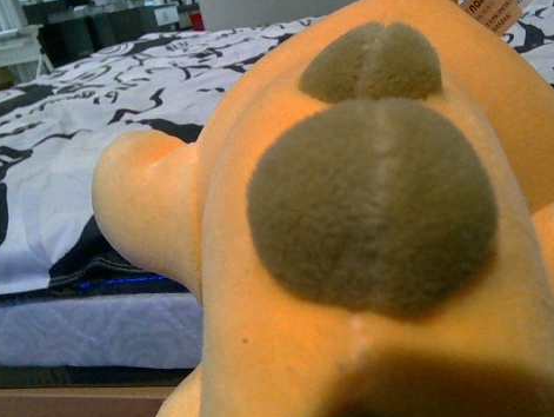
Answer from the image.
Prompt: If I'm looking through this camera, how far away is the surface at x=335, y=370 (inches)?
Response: Roughly 3.1 inches.

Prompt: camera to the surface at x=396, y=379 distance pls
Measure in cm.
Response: The depth is 7.8 centimetres.

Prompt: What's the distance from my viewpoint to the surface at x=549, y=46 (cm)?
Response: 45.2 centimetres.

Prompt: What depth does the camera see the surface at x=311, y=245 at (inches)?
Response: Estimated at 3.1 inches.

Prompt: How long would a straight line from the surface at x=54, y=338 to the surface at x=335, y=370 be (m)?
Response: Around 0.291 metres, point to point.

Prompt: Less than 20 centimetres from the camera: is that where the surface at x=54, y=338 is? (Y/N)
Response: N.

